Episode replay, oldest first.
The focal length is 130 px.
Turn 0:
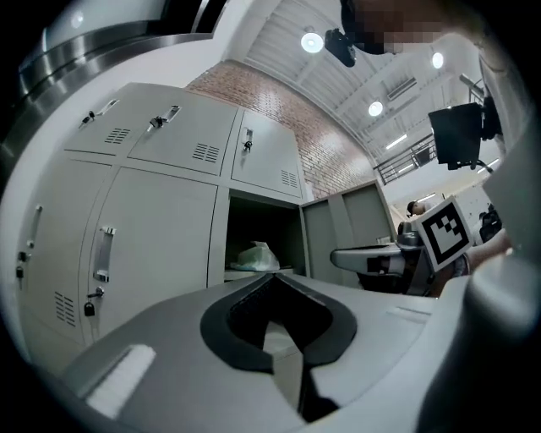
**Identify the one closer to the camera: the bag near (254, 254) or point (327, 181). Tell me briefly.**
The nearer one is the bag near (254, 254).

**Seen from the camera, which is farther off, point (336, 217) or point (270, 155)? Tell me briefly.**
I'd go with point (270, 155).

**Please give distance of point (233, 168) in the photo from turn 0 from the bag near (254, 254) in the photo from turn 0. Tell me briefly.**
Roughly 255 millimetres in a straight line.

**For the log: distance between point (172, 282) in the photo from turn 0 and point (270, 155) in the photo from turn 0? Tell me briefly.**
About 473 millimetres.

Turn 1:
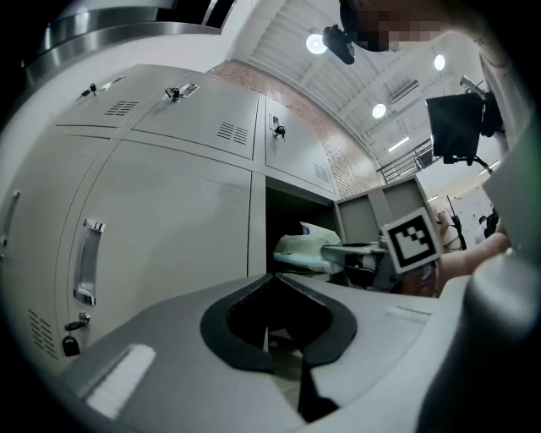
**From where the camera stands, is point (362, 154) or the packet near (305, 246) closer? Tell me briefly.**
Looks like the packet near (305, 246).

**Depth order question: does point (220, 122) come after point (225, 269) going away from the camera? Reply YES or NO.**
YES.

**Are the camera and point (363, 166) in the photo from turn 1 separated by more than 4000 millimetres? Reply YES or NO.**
NO.

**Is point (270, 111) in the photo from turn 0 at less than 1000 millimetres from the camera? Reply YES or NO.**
NO.

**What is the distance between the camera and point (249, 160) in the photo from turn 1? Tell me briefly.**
I'd say 249 millimetres.

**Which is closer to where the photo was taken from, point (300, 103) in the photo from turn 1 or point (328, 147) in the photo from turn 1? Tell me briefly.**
Point (328, 147) in the photo from turn 1.

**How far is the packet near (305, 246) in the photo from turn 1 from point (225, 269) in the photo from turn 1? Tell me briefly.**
173 millimetres

